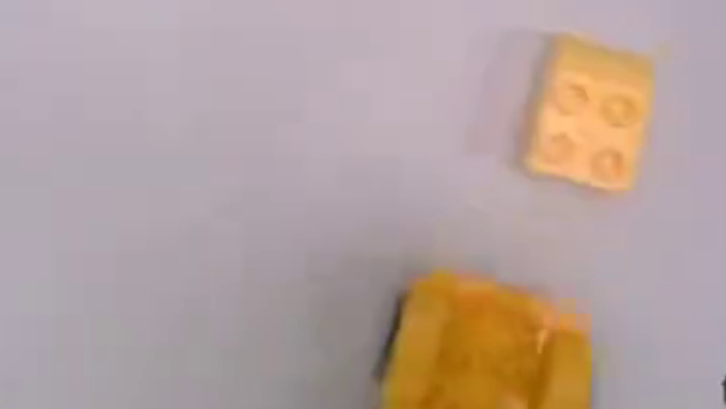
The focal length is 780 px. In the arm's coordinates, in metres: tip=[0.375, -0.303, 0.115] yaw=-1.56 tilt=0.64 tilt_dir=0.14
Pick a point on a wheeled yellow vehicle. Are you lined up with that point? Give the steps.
Wheeled yellow vehicle: at (477, 400)
Where the gripper would land if it went straight down: (401, 298)
Error right in the image ≈ 0.020 m
Error up in the image ≈ -0.025 m
Image right, in the arm's axes = (cos(yaw), sin(yaw)) = (cos(-1.56), sin(-1.56)) = (0.011, -1.000)
Image up, in the arm's axes = (-sin(yaw), cos(yaw)) = (1.000, 0.011)
Move = error right × image right + error up × image up = 0.020 × (0.011, -1.000) + (-0.025) × (1.000, 0.011) = (-0.025, -0.020) m
Goal = tip + move = (0.375, -0.303) + (-0.025, -0.020) = (0.350, -0.323) m
Distance to move = √((-0.025)² + (-0.020)²) = 0.032 m
Lined up (within 0.02 m)? 0.032 ≥ 0.02, so no
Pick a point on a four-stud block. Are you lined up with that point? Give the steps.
Four-stud block: at (590, 114)
Where the gripper would land if it went straight down: (401, 298)
Error right in the image ≈ 0.055 m
Error up in the image ≈ 0.051 m
Image right, in the arm's axes = (cos(yaw), sin(yaw)) = (cos(-1.56), sin(-1.56)) = (0.011, -1.000)
Image up, in the arm's axes = (-sin(yaw), cos(yaw)) = (1.000, 0.011)
Move = error right × image right + error up × image up = 0.055 × (0.011, -1.000) + 0.051 × (1.000, 0.011) = (0.052, -0.054) m
Goal = tip + move = (0.375, -0.303) + (0.052, -0.054) = (0.427, -0.357) m
Distance to move = √(0.052² + (-0.054)²) = 0.075 m
Lined up (within 0.02 m)? 0.075 ≥ 0.02, so no
